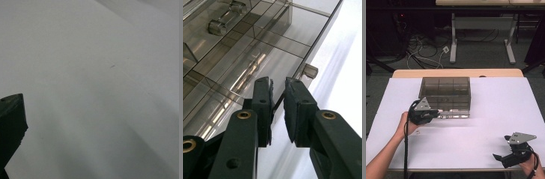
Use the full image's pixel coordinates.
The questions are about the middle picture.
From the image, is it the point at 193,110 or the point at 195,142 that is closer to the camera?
the point at 195,142

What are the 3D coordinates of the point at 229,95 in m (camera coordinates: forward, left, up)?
(0.178, 0.048, -0.006)

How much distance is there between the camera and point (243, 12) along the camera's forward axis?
121 mm

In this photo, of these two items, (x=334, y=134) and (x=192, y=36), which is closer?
(x=334, y=134)

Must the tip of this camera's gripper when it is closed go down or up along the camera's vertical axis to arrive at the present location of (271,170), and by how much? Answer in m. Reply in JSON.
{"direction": "down", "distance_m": 0.064}

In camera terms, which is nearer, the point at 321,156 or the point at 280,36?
the point at 321,156

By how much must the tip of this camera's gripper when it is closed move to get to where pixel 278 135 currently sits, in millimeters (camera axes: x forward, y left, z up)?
(43, -1, -38)

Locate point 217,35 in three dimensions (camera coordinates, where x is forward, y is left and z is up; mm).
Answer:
(111, 39, 38)

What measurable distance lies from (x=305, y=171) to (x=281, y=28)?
0.173m

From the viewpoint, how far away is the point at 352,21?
0.234m

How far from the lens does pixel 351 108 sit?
0.167 metres

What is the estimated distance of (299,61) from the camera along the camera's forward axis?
0.197 meters

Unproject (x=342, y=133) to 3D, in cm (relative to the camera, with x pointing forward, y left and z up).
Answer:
(6.3, -2.7, -1.7)

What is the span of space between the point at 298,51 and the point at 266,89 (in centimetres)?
12.7

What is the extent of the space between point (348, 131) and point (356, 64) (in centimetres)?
15.2

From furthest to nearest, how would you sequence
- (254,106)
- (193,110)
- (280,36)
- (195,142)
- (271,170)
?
(280,36) → (193,110) → (271,170) → (254,106) → (195,142)

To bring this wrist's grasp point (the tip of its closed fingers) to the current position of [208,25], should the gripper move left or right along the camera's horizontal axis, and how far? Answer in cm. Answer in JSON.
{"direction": "left", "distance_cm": 5.0}

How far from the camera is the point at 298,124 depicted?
8.2cm

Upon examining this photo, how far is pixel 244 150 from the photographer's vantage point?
54 mm

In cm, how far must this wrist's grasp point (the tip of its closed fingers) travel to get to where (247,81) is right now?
8.3

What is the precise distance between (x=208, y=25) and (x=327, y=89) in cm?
13.3

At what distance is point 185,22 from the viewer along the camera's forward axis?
0.093 metres

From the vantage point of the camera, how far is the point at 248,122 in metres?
0.069

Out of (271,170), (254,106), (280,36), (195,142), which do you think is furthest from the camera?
(280,36)

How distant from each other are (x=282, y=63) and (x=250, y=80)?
0.044 metres

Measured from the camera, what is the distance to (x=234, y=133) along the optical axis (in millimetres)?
62
